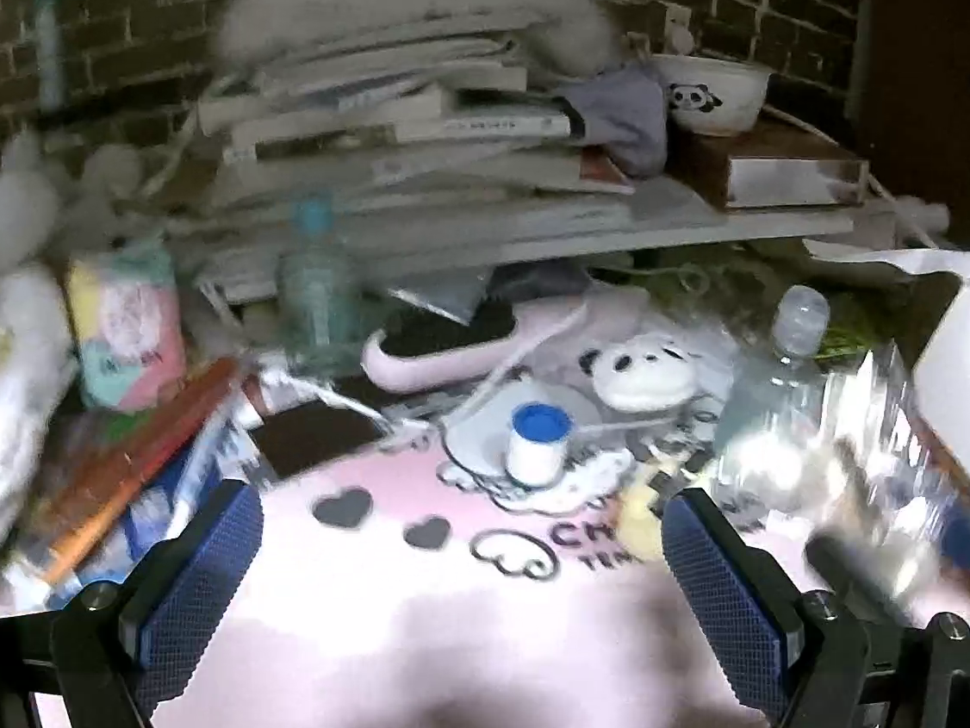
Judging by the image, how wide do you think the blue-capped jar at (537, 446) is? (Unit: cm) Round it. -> Best guess: 3 cm.
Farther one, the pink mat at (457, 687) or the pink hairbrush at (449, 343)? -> The pink hairbrush lies farther out.
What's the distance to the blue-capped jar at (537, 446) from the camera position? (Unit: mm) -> Roughly 242 mm from the viewpoint.
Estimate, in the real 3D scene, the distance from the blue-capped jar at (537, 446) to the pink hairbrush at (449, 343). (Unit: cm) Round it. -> Roughly 9 cm in a straight line.
